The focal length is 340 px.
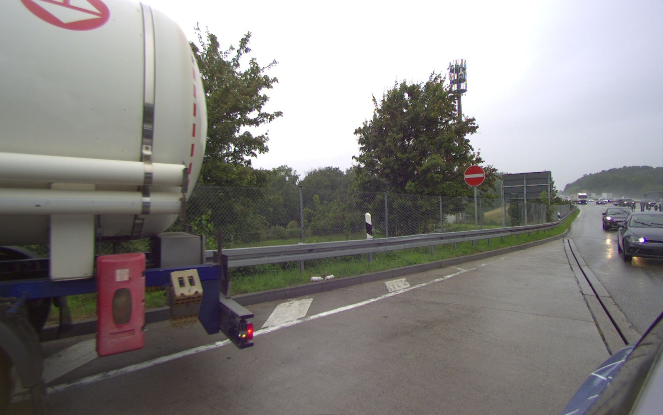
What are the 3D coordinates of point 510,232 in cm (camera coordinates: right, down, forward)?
(685, 104, 1284)

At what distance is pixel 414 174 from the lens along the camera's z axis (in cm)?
1959

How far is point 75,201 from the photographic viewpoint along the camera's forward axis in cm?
213

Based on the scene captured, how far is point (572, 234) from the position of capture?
1991 centimetres

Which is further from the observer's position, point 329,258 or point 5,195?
point 329,258

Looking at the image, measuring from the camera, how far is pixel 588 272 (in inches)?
322

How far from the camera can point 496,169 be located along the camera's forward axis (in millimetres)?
19253

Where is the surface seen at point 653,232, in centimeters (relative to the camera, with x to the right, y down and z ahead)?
(921, 79, 966)

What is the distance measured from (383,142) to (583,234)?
12517 mm

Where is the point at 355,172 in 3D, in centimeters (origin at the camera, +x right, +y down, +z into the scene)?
(169, -174, 2003)

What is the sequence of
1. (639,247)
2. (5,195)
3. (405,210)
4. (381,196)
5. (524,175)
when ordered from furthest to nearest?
(524,175)
(405,210)
(381,196)
(639,247)
(5,195)

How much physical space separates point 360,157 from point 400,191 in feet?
9.97

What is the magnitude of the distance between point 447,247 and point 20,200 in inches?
419

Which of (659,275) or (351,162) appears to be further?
(351,162)

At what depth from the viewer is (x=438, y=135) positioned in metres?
20.4

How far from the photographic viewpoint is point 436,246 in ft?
36.3

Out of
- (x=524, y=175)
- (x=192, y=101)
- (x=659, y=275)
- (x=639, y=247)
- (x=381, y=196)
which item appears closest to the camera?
(x=192, y=101)

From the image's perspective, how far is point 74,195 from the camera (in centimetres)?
210

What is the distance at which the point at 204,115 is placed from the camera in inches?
115

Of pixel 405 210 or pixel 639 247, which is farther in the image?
pixel 405 210

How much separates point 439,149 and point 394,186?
10.1 feet

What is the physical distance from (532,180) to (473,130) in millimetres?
20242

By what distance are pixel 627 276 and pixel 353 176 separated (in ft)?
47.7
